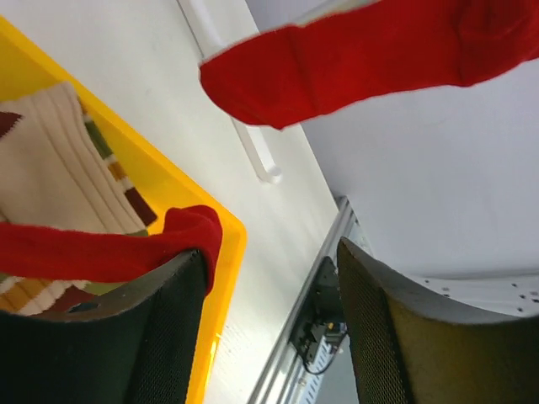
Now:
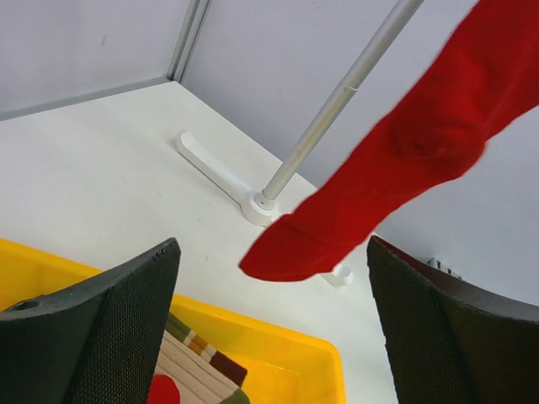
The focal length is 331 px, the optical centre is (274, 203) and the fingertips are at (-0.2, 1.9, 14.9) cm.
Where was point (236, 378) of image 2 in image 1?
[145, 219]
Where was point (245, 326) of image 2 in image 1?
[173, 175]
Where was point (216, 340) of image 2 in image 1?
[135, 177]
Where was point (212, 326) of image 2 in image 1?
[137, 161]
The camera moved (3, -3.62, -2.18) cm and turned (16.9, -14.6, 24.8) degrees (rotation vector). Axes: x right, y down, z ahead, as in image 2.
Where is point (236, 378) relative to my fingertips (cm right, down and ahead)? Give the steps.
In image 1: (145, 219)
Lens distortion: small
Without the rotation = (145, 219) rotated by (-16.9, 14.6, -24.8) degrees = (267, 352)
Disparity in x = 267 - 236 = 31 px
Pixels from centre = 267 - 274 = -7 px
Depth = (focal length · move right - pixels from centre · move ahead) / disparity = (331 · 3 - (-7) · (-2.18)) / 31 = (993 - 15.26) / 31 = 977.74 / 31 = 31.5 cm
Right of the camera ≈ -3.7 cm
Down from the camera ≈ 16.8 cm
From the fingertips = (right, down, depth) - fingertips = (-3.7, 16.8, 31.5) - (-0.2, 1.9, 14.9) = (-3.5, 14.9, 16.6) cm
Between the fingers? no
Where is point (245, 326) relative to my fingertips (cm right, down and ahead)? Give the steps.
In image 1: (173, 175)
Lens distortion: small
Without the rotation = (173, 175) rotated by (-16.9, 14.6, -24.8) degrees = (275, 297)
Disparity in x = 275 - 245 = 30 px
Pixels from centre = 275 - 274 = 1 px
Depth = (focal length · move right - pixels from centre · move ahead) / disparity = (331 · 3 - 1 · (-2.18)) / 30 = (993 - (-2.18)) / 30 = 995.18 / 30 = 33.2 cm
Right of the camera = (x - centre x) · depth / focal length = (245 - 274) · 33.2 / 331 = -2.9 cm
Down from the camera = (y - centre y) · depth / focal length = (326 - 203) · 33.2 / 331 = 12.3 cm
From the fingertips = (right, down, depth) - fingertips = (-2.9, 12.3, 33.2) - (-0.2, 1.9, 14.9) = (-2.7, 10.4, 18.3) cm
Between the fingers? no
